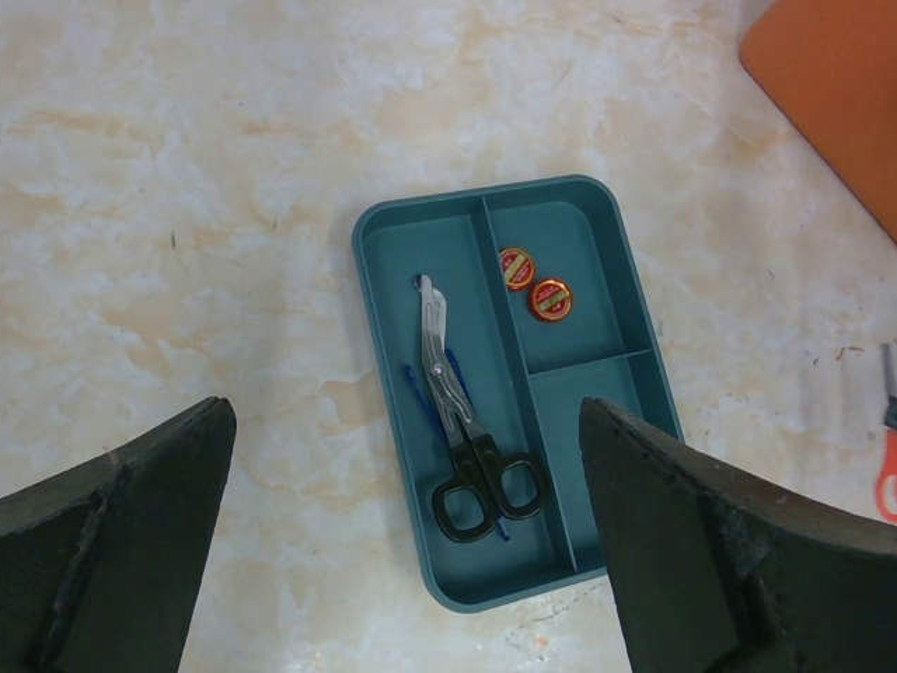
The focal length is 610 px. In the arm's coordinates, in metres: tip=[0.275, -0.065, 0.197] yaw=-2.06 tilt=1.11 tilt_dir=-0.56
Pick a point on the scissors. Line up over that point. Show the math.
Scissors: pixel (478, 461)
Going straight down, the gripper lands at: (354, 452)
Offset right in the image ≈ 0.065 m
Offset up in the image ≈ -0.004 m
Image right, in the arm's axes = (cos(yaw), sin(yaw)) = (cos(-2.06), sin(-2.06)) = (-0.470, -0.883)
Image up, in the arm's axes = (-sin(yaw), cos(yaw)) = (0.883, -0.470)
Move = offset right * image right + offset up * image up = 0.065 * (-0.470, -0.883) + (-0.004) * (0.883, -0.470) = (-0.034, -0.056) m
Target = tip + move = (0.275, -0.065) + (-0.034, -0.056) = (0.241, -0.121) m
Length of the move = sqrt((-0.034)^2 + (-0.056)^2) = 0.066 m
Lined up to begin with (within 0.02 m)? 0.066 >= 0.02, so no
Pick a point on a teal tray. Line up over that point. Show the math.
Teal tray: pixel (536, 365)
Going straight down, the gripper lands at: (354, 452)
Offset right in the image ≈ 0.103 m
Offset up in the image ≈ 0.051 m
Image right, in the arm's axes = (cos(yaw), sin(yaw)) = (cos(-2.06), sin(-2.06)) = (-0.470, -0.883)
Image up, in the arm's axes = (-sin(yaw), cos(yaw)) = (0.883, -0.470)
Move = offset right * image right + offset up * image up = 0.103 * (-0.470, -0.883) + 0.051 * (0.883, -0.470) = (-0.003, -0.115) m
Target = tip + move = (0.275, -0.065) + (-0.003, -0.115) = (0.272, -0.180) m
Length of the move = sqrt((-0.003)^2 + (-0.115)^2) = 0.115 m
Lined up to begin with (within 0.02 m)? 0.115 >= 0.02, so no
